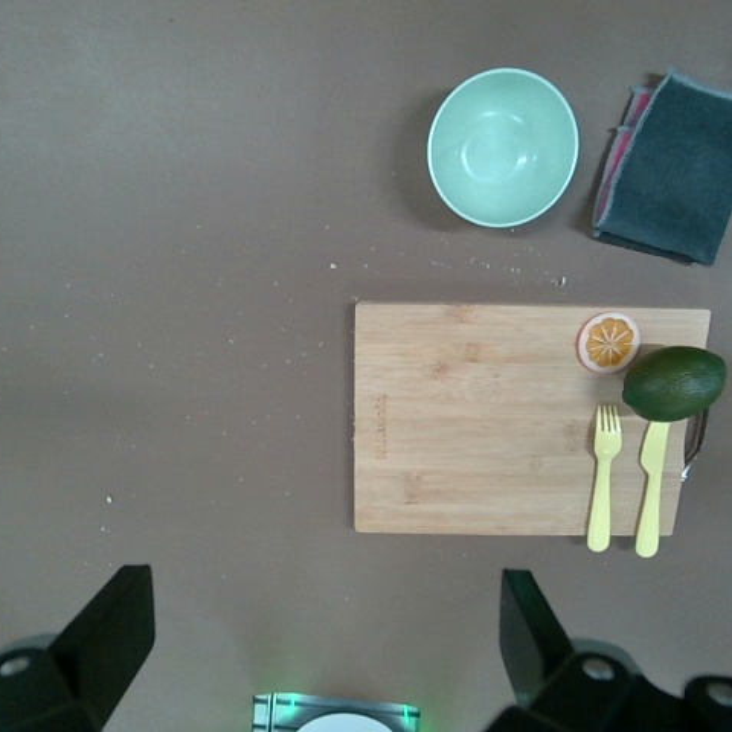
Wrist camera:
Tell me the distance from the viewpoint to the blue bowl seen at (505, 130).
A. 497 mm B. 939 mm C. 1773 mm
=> A
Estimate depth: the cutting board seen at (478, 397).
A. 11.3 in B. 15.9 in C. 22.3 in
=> C
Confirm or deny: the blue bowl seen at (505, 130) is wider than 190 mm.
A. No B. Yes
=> A
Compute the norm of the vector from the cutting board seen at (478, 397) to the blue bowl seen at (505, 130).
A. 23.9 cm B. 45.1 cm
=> A
